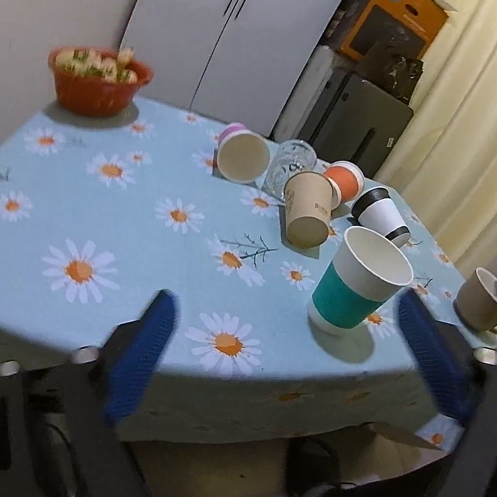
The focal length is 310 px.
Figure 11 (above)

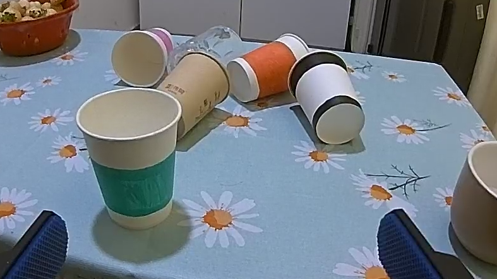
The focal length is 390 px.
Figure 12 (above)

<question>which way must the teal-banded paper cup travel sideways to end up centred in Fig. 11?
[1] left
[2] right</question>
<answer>1</answer>
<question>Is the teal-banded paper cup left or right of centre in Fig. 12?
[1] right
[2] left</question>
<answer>2</answer>
